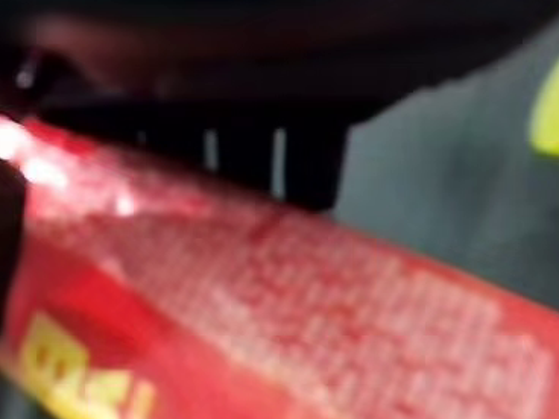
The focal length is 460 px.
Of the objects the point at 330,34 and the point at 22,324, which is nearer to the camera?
the point at 330,34

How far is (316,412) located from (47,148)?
2.88 inches

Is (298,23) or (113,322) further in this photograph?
(113,322)

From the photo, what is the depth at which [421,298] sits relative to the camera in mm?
76

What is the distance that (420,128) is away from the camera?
1.231ft

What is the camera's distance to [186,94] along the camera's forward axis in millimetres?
63

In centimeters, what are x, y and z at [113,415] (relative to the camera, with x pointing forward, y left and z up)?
(7.0, 2.7, -3.3)

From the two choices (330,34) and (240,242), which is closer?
(330,34)

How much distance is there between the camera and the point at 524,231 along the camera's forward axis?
365 millimetres

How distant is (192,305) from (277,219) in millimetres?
22

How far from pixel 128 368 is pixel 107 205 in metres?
0.031

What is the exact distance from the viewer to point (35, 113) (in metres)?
0.073

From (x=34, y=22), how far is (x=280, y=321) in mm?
52

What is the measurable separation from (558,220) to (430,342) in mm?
345

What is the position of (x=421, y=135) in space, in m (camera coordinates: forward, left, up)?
(0.375, -0.109, 0.057)

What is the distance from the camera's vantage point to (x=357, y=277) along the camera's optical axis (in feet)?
0.253

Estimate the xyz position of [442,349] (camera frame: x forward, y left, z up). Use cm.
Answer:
(6.9, -2.4, -2.1)

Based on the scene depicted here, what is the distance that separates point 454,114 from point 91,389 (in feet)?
1.174

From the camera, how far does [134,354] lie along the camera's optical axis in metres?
0.071

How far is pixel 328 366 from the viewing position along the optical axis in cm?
6.7

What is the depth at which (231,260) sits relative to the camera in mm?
77
